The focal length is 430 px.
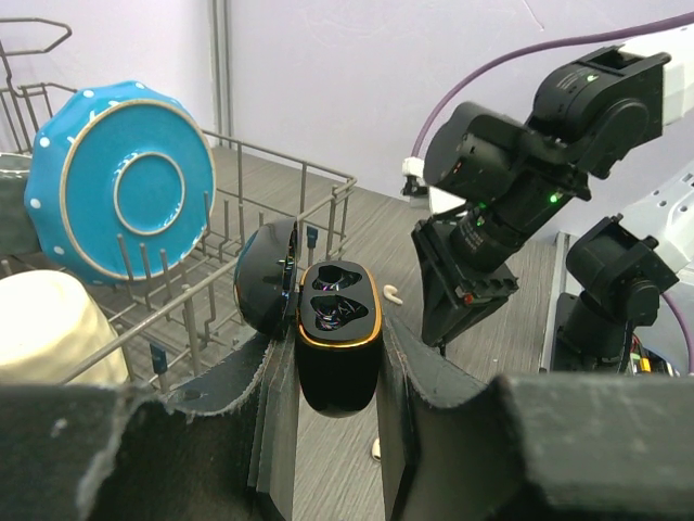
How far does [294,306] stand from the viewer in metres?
0.119

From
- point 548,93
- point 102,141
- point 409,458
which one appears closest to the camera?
point 409,458

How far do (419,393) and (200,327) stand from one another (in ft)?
1.391

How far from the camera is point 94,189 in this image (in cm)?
35.3

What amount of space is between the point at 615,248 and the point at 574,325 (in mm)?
102

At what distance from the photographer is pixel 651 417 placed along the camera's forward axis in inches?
1.29

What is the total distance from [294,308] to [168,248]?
36.4 cm

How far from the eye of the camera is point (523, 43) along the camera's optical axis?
24.85 inches

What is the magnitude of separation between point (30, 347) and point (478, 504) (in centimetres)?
30.0

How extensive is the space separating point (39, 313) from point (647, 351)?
0.608 metres

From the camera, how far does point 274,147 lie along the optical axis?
3.003ft

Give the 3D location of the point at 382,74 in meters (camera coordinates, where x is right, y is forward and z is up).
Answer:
(0.061, 0.744, 0.331)

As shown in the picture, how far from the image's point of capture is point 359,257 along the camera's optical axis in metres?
0.608

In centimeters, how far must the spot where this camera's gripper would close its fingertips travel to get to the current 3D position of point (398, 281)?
42.5

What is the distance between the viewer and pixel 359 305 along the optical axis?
12.1 cm

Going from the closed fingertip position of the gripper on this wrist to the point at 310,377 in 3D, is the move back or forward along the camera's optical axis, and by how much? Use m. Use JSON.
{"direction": "back", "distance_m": 0.035}

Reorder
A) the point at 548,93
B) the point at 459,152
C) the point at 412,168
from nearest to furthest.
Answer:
1. the point at 459,152
2. the point at 548,93
3. the point at 412,168

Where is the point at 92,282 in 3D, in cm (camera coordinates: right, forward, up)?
(-23.7, 39.3, -1.8)

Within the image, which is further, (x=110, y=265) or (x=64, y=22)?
(x=64, y=22)

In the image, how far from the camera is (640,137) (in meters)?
0.298

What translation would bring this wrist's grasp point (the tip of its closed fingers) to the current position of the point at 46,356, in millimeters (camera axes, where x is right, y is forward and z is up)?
(-184, 112, -40)

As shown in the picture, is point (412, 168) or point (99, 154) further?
point (412, 168)

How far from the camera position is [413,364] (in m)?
0.091

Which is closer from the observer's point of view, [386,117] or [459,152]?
[459,152]

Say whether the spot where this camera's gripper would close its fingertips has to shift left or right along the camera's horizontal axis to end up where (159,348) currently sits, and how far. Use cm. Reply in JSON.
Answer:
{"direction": "left", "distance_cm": 11.4}

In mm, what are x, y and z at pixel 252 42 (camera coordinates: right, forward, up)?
(-188, 830, 432)

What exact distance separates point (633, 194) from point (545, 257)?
17.3 cm
